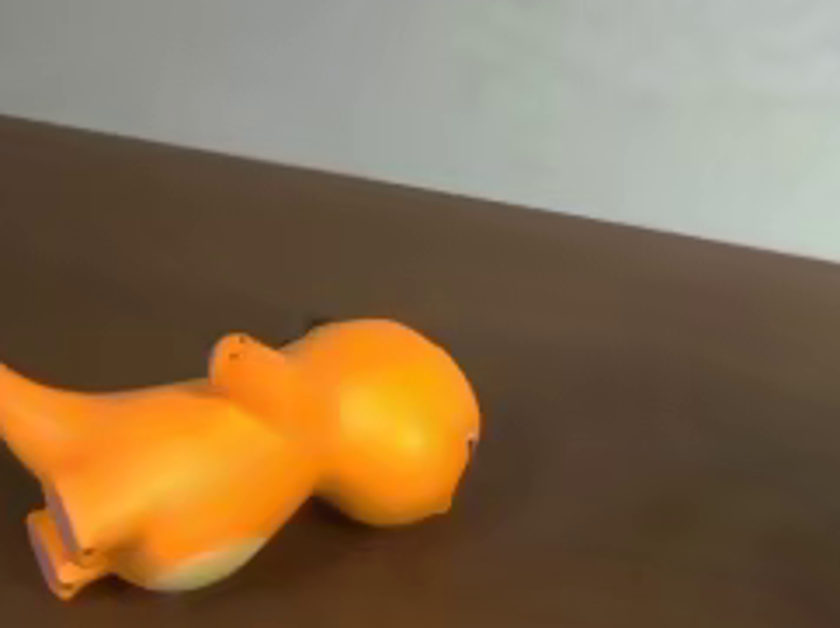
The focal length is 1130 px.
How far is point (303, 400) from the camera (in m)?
0.334
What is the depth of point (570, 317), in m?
0.527
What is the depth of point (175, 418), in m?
0.314
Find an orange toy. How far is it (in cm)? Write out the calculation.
Location: (182, 466)
Edges: (39, 476), (478, 435)
Size in pixels = √((478 − 39)² + (476 − 435)²) = 441 px
Physical size ≈ 12.9 cm
Depth = focal length × physical size / size in pixels = 1130 × 12.9 / 441 = 33.1 cm
